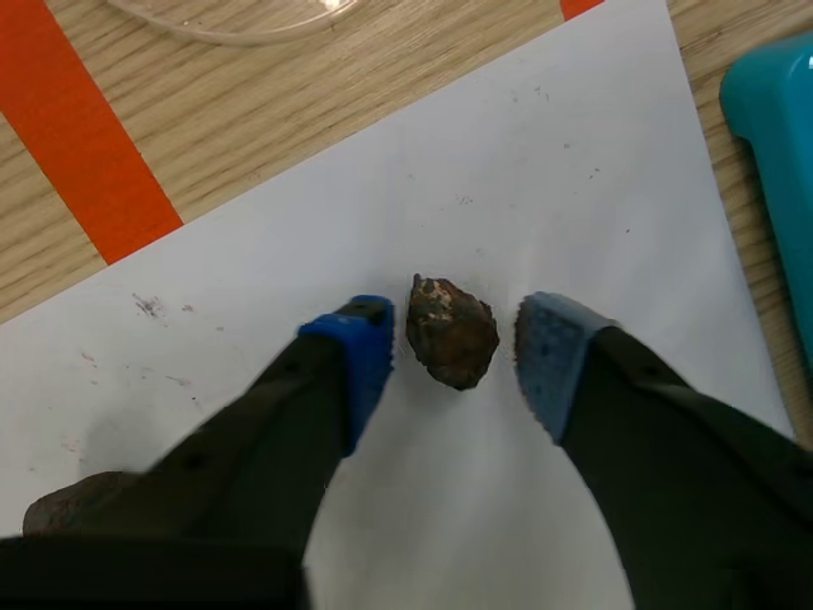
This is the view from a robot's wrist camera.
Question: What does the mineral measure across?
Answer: approximately 0.9in

